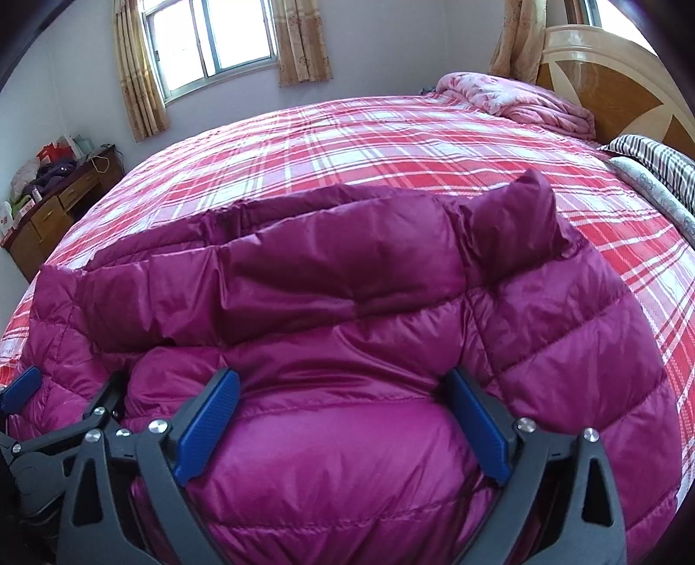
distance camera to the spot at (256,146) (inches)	18.5
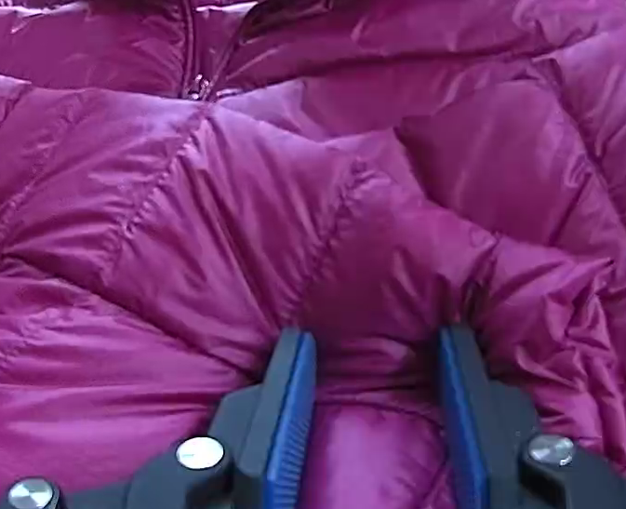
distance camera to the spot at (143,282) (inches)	4.7
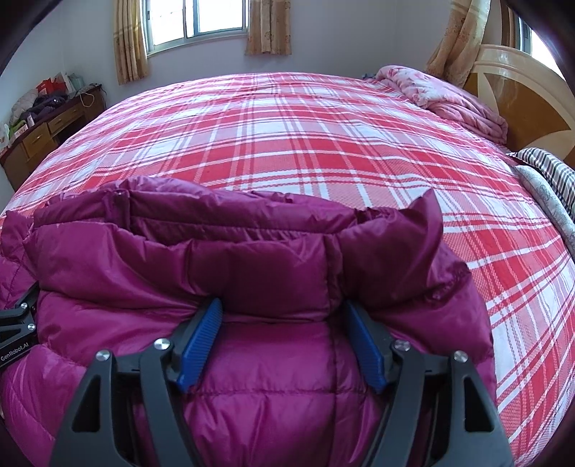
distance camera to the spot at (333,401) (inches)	3.4
